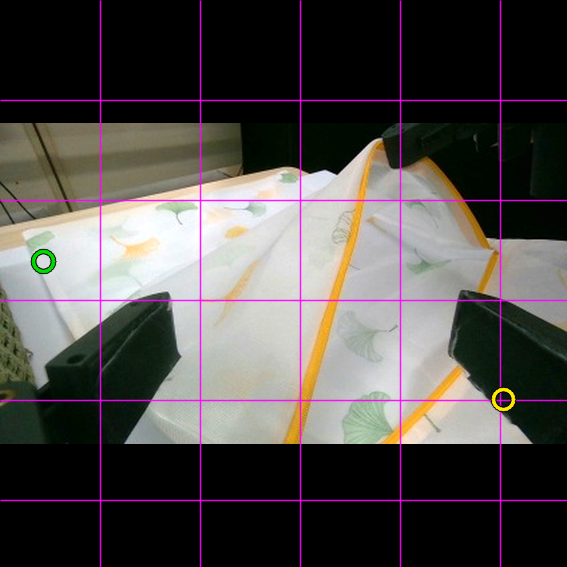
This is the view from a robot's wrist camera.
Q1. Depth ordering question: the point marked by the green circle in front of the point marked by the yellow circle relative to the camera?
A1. no

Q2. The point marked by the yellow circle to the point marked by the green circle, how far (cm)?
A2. 38.3 cm

